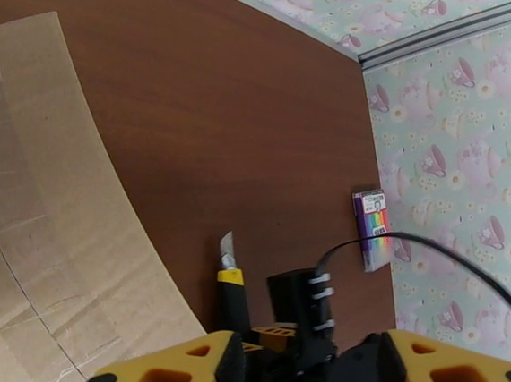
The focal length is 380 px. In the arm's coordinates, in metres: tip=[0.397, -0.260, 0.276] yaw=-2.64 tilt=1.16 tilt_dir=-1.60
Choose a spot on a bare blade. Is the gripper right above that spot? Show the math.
Bare blade: at (226, 242)
Going straight down, the gripper lands at: (151, 320)
Gap right in the image ≈ 0.168 m
Gap up in the image ≈ 0.087 m
Image right, in the arm's axes = (cos(yaw), sin(yaw)) = (cos(-2.64), sin(-2.64)) = (-0.877, -0.481)
Image up, in the arm's axes = (-sin(yaw), cos(yaw)) = (0.481, -0.877)
Move = gap right × image right + gap up × image up = 0.168 × (-0.877, -0.481) + 0.087 × (0.481, -0.877) = (-0.105, -0.157) m
Target = tip + move = (0.397, -0.260) + (-0.105, -0.157) = (0.292, -0.417) m
Distance to move = √((-0.105)² + (-0.157)²) = 0.189 m
Lined up (within 0.02 m)? 0.189 ≥ 0.02, so no
